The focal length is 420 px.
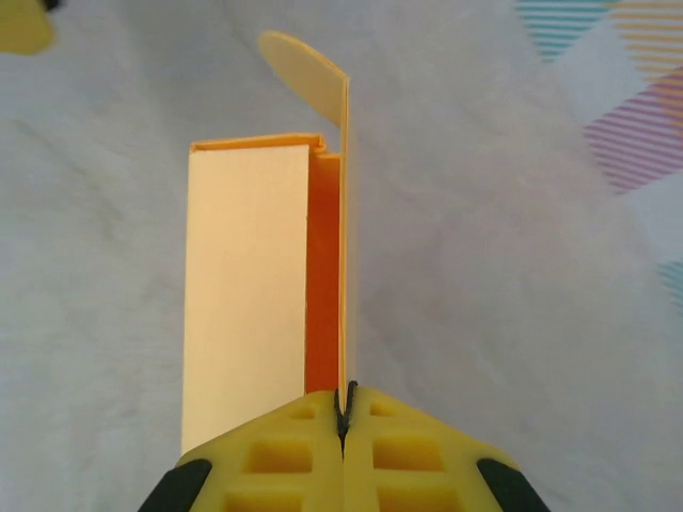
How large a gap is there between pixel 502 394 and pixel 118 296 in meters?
0.315

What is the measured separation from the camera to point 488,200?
41.1cm

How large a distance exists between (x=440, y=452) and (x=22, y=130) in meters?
0.353

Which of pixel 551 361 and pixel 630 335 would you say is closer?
pixel 551 361

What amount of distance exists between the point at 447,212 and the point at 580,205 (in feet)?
0.555

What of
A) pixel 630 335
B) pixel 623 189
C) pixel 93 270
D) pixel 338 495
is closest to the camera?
pixel 338 495

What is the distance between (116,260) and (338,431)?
27.1 cm

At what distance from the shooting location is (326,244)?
12.2 centimetres

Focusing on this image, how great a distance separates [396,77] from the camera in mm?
415

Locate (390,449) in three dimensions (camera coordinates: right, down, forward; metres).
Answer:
(0.009, 0.033, 0.071)

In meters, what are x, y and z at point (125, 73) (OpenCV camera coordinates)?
(-0.167, -0.146, 0.330)

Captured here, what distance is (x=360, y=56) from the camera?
0.408 m

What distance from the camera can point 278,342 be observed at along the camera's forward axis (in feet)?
0.383

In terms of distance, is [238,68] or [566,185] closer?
[238,68]

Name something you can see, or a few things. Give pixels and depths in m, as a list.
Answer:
- paper box [251, 289]: 0.119 m

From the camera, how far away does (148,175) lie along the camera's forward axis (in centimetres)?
31.4

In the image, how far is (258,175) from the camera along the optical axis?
12.0cm

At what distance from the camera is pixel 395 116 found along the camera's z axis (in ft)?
1.318
